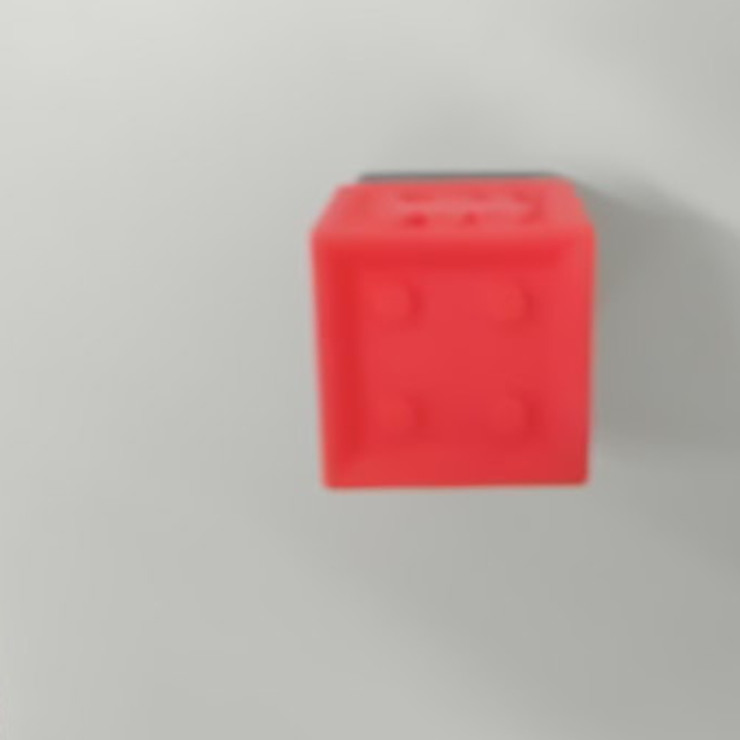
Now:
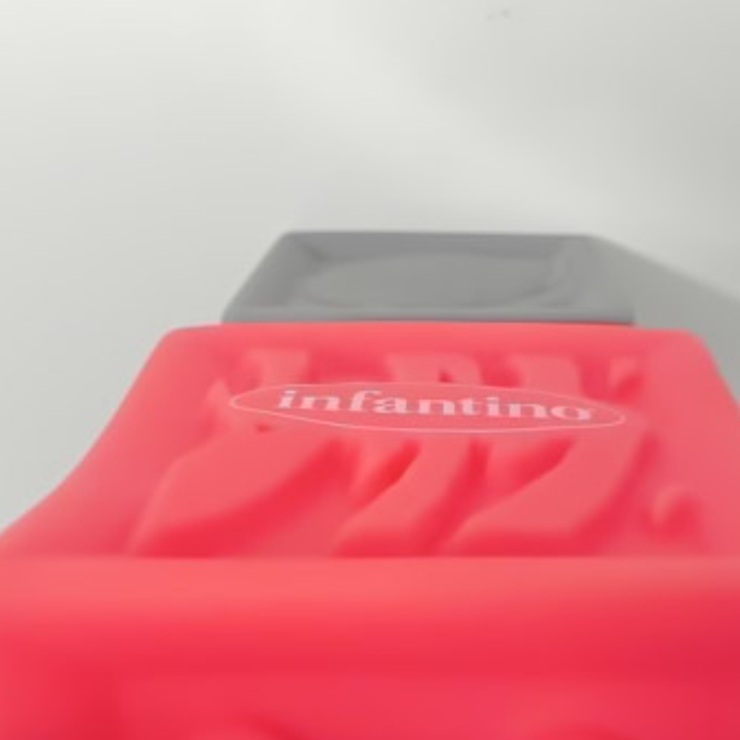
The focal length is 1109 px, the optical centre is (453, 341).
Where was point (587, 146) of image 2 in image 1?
[545, 115]
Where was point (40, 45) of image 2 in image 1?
[213, 60]
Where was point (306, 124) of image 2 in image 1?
[373, 105]
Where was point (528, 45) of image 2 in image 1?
[507, 54]
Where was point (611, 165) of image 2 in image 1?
[560, 126]
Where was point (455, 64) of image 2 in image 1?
[463, 67]
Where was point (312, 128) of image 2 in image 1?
[377, 107]
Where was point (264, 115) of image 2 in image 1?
[348, 100]
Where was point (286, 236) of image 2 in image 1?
[361, 174]
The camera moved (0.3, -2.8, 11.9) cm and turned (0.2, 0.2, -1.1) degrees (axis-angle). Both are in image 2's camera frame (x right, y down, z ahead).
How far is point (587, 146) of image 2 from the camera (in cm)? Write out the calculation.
Same point in image 1: (545, 115)
Lens distortion: small
With the camera's turn undone = (545, 115) rotated by (-0.2, -0.2, 1.1) degrees = (545, 121)
Parallax in x = 545 − 587 = -42 px
Pixels from centre = 545 − 453 = 92 px
Depth = (focal length × move right − pixels from centre × move ahead) / parallax = (1109 × 0.3 − 92 × 11.9) / (-42) = (332.7 − 1094.8) / (-42) = -762.1 / (-42) = 18.1 cm
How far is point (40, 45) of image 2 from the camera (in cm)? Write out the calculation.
Same point in image 1: (213, 60)
Lens distortion: small
With the camera's turn undone = (213, 60) rotated by (-0.2, -0.2, 1.1) degrees = (215, 59)
Parallax in x = 215 − 40 = 175 px
Pixels from centre = 215 − 453 = -238 px
Depth = (focal length × move right − pixels from centre × move ahead) / parallax = (1109 × 0.3 − (-238) × 11.9) / 175 = (332.7 − (-2832.2)) / 175 = 3164.9 / 175 = 18.1 cm
